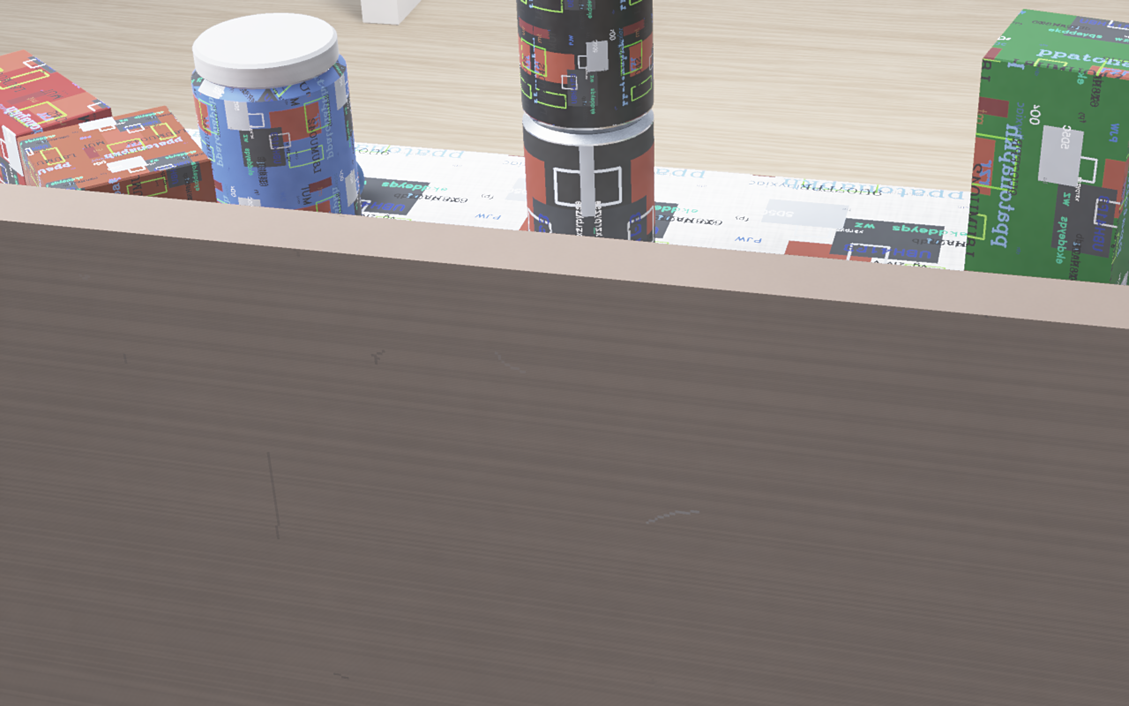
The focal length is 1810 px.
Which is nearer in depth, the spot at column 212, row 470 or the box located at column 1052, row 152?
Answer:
Closer: the spot at column 212, row 470
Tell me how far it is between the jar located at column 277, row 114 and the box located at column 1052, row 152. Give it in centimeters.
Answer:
The distance is about 41.4 cm.
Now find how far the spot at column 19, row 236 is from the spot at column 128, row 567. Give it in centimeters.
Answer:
Just about 10.7 cm.
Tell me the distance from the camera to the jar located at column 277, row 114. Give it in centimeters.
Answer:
99.8 cm, roughly.
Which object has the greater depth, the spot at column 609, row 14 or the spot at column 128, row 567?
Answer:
The spot at column 609, row 14, I'd say.
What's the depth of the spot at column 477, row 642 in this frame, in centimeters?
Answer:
Roughly 50.1 cm from the viewpoint.
